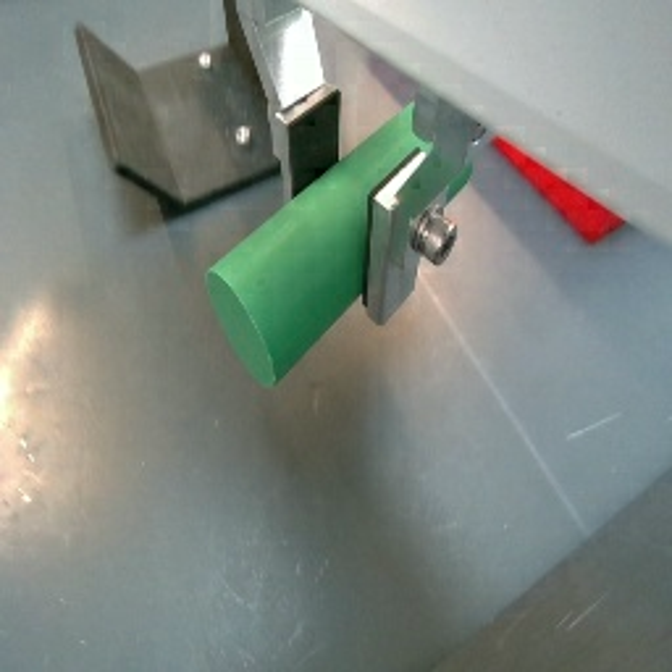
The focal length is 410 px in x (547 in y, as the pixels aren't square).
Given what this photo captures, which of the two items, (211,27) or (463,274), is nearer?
(463,274)

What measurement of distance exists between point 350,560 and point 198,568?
0.188 ft

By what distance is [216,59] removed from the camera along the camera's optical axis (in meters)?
0.299

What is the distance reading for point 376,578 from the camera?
152 mm

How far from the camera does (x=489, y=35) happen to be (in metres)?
0.063

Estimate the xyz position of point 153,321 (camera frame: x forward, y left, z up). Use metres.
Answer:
(0.203, 0.087, 0.005)

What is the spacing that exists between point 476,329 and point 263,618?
0.138 m

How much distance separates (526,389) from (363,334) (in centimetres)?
7.8

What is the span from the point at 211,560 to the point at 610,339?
202mm

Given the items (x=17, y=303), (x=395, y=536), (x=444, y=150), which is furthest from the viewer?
(x=17, y=303)

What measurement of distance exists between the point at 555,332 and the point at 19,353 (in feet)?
0.859

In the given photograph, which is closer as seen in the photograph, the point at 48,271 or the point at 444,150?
the point at 444,150

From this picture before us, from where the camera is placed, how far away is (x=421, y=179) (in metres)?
0.122

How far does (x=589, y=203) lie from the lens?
22.6 centimetres

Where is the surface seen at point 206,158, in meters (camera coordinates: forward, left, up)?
(0.249, 0.075, 0.081)

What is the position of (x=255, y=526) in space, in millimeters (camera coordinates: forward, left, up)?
(160, 28, -56)

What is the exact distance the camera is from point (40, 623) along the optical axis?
0.144 m

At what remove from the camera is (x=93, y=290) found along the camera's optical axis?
0.692ft

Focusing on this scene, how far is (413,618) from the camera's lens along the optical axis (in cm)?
14.7

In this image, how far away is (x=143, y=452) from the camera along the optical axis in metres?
0.173

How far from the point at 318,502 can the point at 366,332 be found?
68mm

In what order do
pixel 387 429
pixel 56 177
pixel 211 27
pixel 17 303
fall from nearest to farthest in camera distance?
1. pixel 387 429
2. pixel 17 303
3. pixel 56 177
4. pixel 211 27

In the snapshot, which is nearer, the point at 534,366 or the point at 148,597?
the point at 148,597
